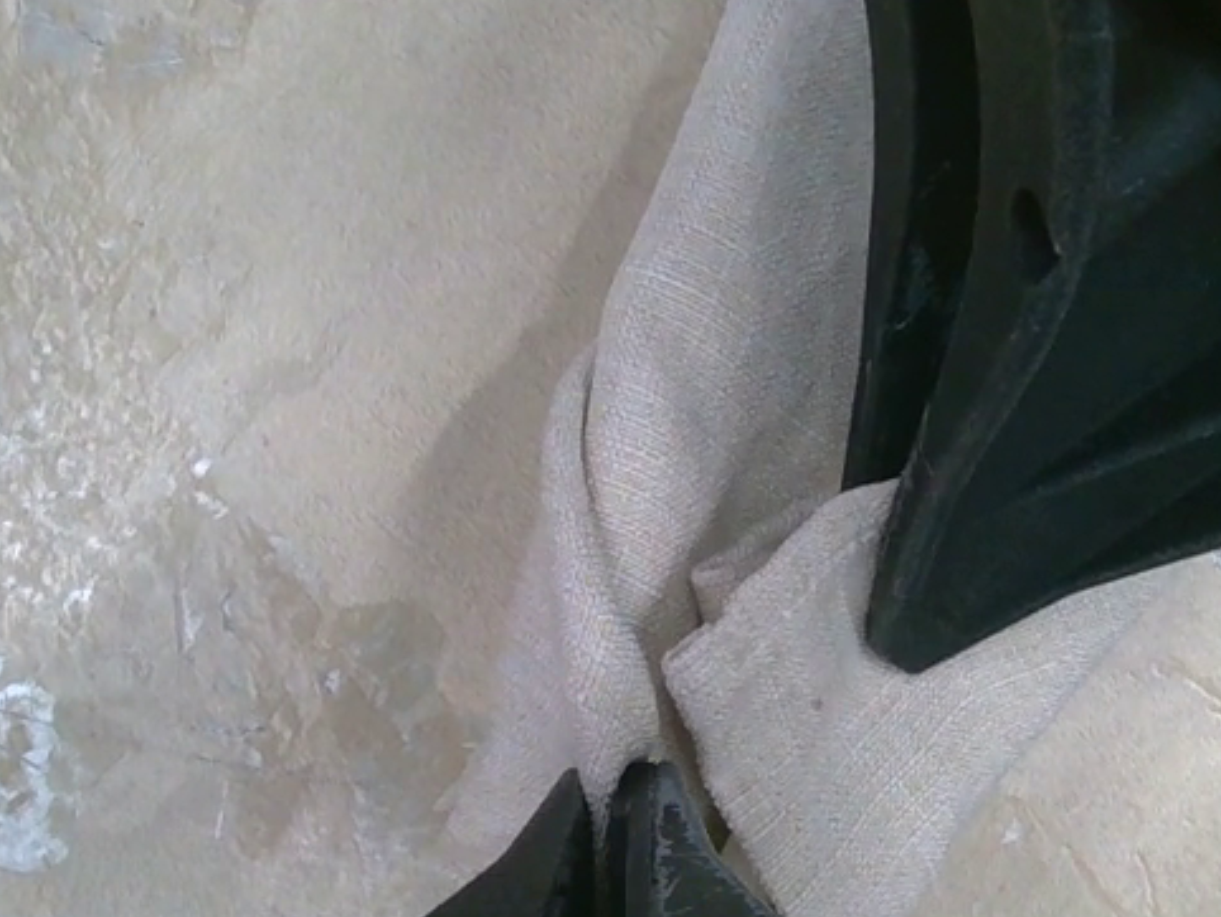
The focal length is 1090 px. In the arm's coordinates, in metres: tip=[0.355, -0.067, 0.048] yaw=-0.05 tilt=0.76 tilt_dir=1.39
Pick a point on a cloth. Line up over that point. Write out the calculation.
Cloth: at (685, 657)
Where the gripper would land: (609, 735)
Error right in the image ≈ 0.009 m
Error up in the image ≈ 0.017 m
Image right, in the arm's axes = (cos(yaw), sin(yaw)) = (cos(-0.05), sin(-0.05)) = (0.999, -0.050)
Image up, in the arm's axes = (-sin(yaw), cos(yaw)) = (0.050, 0.999)
Move = error right · image right + error up · image up = 0.009 · (0.999, -0.050) + 0.017 · (0.050, 0.999) = (0.010, 0.017) m
Goal = tip + move = (0.355, -0.067) + (0.010, 0.017) = (0.365, -0.050) m
Distance to move = √(0.010² + 0.017²) = 0.01972 m
Lined up before moving (within 0.02 m)? 0.01972 < 0.02, so yes
